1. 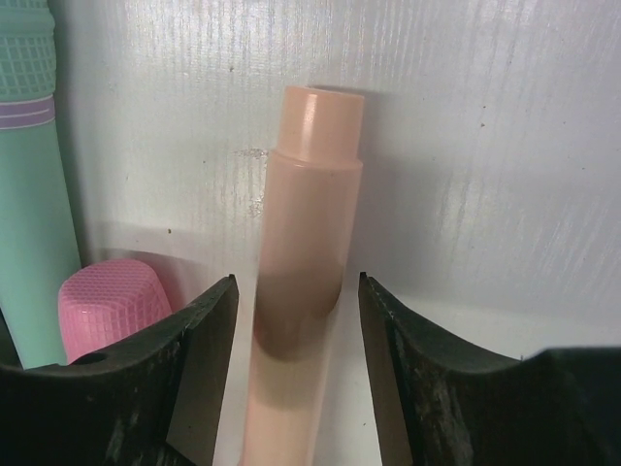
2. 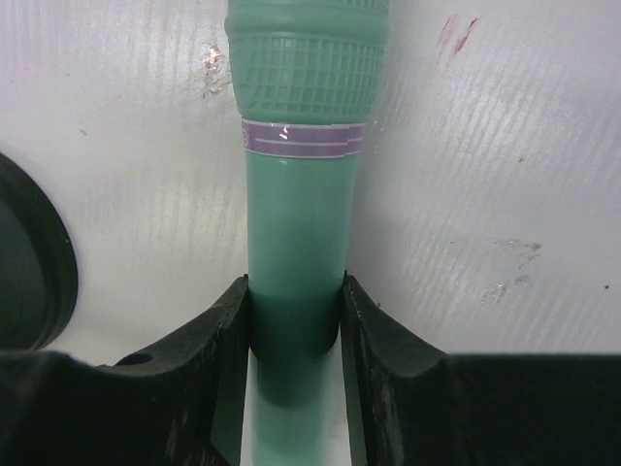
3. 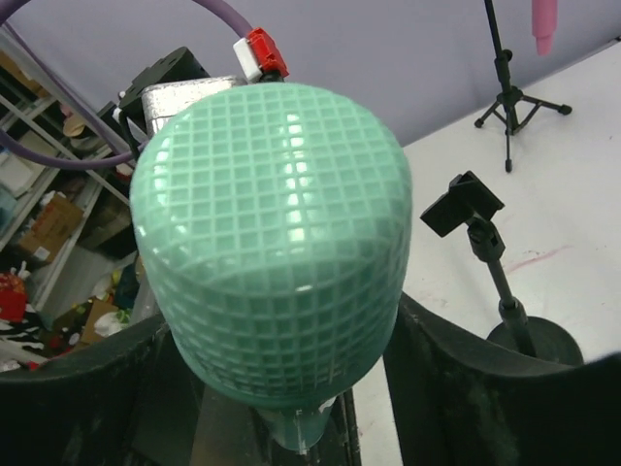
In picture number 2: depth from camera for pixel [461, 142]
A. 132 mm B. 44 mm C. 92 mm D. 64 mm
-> A
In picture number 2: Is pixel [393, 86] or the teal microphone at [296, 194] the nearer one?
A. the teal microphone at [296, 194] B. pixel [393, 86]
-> A
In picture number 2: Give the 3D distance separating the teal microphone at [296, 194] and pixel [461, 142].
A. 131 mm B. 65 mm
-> B
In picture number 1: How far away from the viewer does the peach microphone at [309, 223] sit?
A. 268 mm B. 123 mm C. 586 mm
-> B
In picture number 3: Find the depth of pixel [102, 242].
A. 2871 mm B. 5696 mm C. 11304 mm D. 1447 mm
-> A
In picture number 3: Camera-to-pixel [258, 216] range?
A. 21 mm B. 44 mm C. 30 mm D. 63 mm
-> D
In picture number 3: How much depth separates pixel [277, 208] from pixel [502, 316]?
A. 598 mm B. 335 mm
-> B
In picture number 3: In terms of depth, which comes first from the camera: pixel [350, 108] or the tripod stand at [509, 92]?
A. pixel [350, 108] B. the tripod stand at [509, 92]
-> A
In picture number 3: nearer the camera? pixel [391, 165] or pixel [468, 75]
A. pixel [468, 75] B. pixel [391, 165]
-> B
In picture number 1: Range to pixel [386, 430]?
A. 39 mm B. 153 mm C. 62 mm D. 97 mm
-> D
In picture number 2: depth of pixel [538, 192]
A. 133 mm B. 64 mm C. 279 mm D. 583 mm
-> A
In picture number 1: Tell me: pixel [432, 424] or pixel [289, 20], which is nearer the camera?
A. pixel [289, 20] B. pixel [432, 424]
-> B
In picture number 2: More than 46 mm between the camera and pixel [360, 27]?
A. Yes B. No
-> A
